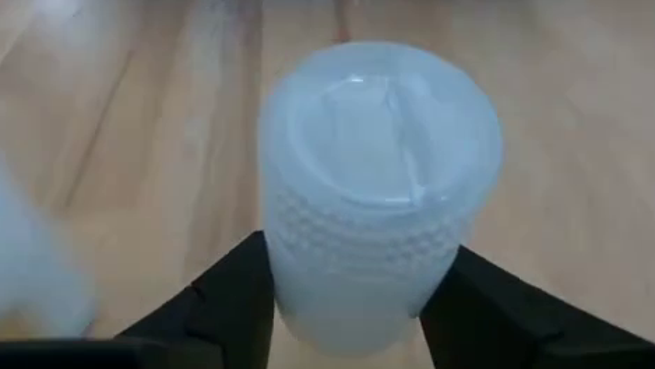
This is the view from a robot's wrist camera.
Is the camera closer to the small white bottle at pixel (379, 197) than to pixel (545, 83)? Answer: yes
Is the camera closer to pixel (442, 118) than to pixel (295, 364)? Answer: yes
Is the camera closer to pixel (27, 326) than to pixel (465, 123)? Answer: no
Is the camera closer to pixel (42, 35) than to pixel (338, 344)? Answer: no
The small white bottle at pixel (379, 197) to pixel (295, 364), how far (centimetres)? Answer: 9.0
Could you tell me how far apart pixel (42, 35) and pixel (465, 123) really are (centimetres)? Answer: 27.1
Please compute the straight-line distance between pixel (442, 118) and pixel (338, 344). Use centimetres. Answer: 5.9
